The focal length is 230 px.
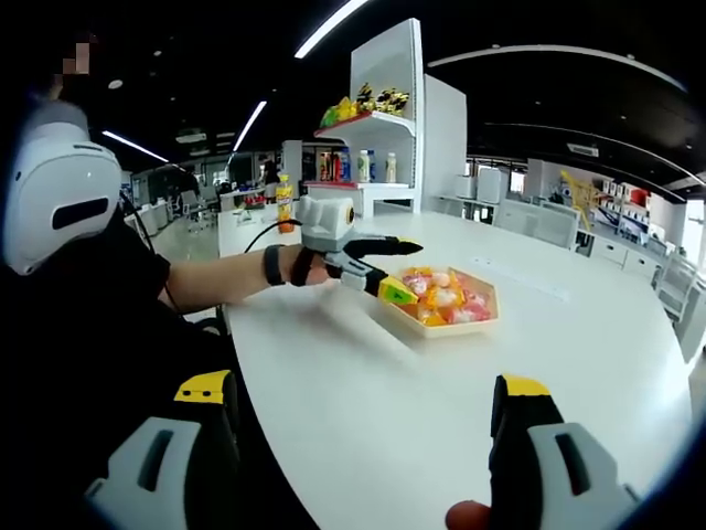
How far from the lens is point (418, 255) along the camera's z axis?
616mm

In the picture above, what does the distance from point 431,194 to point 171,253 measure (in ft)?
13.586

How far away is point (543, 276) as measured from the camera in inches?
19.32

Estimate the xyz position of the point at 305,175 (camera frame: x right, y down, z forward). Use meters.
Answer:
(-1.719, -2.702, 6.399)

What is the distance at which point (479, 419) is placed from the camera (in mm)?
175

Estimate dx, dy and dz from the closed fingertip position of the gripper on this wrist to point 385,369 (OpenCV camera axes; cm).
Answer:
(1.5, 6.6, 12.6)

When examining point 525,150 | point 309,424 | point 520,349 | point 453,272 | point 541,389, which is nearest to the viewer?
point 541,389

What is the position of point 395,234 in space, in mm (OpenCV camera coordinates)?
(115, -111, 813)

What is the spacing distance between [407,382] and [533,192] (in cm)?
741.0

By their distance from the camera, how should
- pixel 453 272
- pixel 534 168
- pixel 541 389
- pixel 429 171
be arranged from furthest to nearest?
1. pixel 534 168
2. pixel 429 171
3. pixel 453 272
4. pixel 541 389

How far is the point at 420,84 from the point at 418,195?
0.689m

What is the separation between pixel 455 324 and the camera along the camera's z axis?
0.971 feet

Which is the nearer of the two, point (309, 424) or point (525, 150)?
point (309, 424)

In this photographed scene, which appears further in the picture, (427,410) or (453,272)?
(453,272)

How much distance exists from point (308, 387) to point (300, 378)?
17 millimetres

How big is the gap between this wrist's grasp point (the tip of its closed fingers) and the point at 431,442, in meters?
0.121

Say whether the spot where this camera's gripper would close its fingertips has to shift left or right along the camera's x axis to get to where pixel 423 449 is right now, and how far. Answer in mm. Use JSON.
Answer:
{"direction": "right", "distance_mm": 42}

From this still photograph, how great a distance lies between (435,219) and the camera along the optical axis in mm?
1140

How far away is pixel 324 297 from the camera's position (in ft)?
1.337

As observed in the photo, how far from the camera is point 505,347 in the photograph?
0.271 m

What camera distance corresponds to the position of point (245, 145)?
17.693ft

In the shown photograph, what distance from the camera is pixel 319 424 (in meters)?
0.181

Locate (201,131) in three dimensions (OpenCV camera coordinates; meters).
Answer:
(-4.124, -3.421, 4.119)

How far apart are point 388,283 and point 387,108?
113.3 centimetres

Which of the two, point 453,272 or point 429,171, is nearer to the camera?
point 453,272

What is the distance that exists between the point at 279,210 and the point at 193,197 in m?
5.370

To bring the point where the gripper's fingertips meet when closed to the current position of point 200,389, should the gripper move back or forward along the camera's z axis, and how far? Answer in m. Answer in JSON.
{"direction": "back", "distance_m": 0.055}
